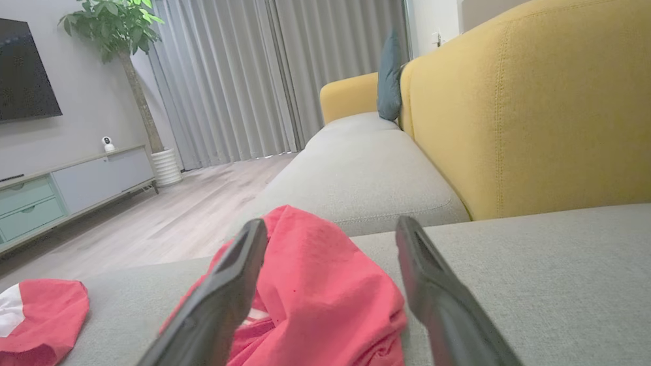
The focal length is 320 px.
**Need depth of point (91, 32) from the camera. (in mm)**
Approximately 3012 mm

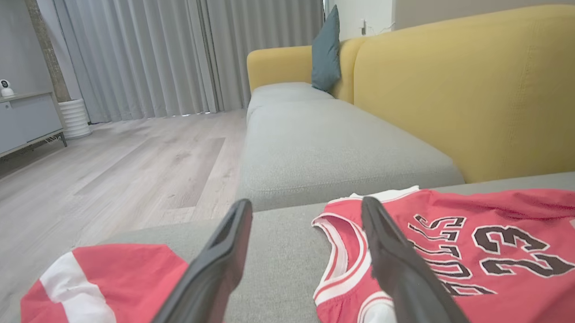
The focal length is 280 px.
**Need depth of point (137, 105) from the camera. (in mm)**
Approximately 3639 mm

